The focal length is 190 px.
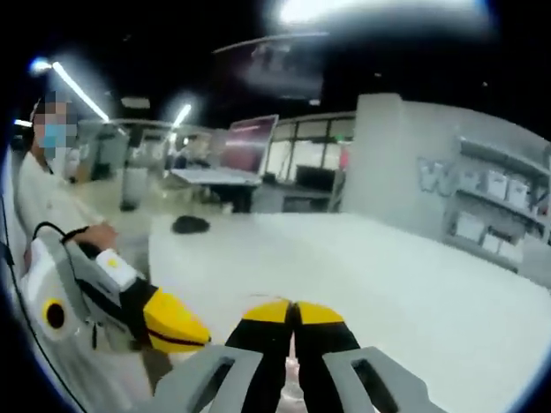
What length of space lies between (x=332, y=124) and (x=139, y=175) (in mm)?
3999

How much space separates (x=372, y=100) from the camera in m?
2.435

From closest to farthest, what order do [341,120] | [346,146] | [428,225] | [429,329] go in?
[429,329] < [428,225] < [346,146] < [341,120]

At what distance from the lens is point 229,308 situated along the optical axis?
208 millimetres

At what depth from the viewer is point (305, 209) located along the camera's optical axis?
100.80 inches

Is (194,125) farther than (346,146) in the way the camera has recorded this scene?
Yes

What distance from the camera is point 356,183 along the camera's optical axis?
8.892ft

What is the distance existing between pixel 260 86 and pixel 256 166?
0.328 metres

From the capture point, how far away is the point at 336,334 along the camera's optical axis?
66mm

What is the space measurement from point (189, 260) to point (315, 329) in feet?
0.943

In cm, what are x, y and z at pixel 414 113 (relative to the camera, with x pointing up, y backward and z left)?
(147.8, -200.5, -208.7)

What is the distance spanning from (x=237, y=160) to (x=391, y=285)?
69.3 centimetres

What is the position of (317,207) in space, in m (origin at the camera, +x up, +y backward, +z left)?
(-0.018, -2.713, -0.619)

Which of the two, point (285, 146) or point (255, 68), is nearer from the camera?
point (255, 68)

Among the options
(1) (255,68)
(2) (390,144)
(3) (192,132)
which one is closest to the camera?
(1) (255,68)

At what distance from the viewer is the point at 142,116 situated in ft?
10.812

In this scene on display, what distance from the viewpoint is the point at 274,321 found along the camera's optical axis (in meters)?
0.082

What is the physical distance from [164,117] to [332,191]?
13.950 feet

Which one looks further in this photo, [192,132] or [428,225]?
[192,132]

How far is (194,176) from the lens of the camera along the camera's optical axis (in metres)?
0.569

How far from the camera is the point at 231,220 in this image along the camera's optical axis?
594 millimetres

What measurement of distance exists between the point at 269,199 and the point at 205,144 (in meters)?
2.896

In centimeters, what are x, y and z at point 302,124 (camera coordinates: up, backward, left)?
(200.8, -423.5, -63.2)
